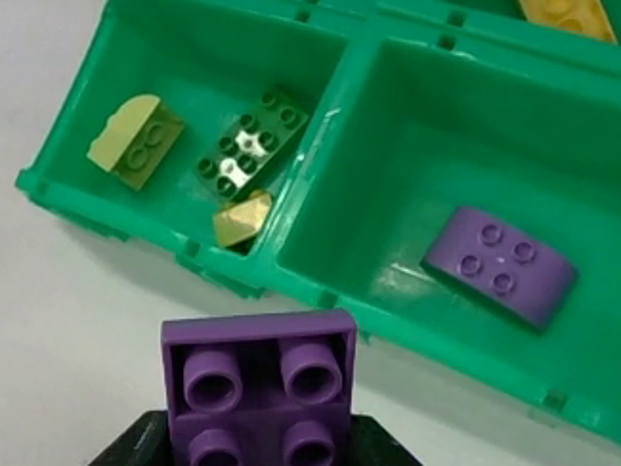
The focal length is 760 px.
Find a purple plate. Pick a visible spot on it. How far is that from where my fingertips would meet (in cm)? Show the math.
Where the fingertips would meet: at (257, 431), depth: about 14.9 cm
Purple plate: at (497, 266), depth: about 32.5 cm
Ahead = object depth - fingertip depth = 32.5 - 14.9 = 17.6 cm
Right of the fingertips: about 10.4 cm
Down from the fingertips: about -4.6 cm
Straight-line distance = sqrt(ahead^2 + right^2 + down^2) = sqrt(17.6^2 + 10.4^2 + (-4.6)^2) = 21.0 cm
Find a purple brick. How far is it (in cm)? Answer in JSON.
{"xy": [260, 371], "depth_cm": 12.9}
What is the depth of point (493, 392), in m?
0.338
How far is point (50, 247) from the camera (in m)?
0.444
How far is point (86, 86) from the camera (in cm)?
40.3
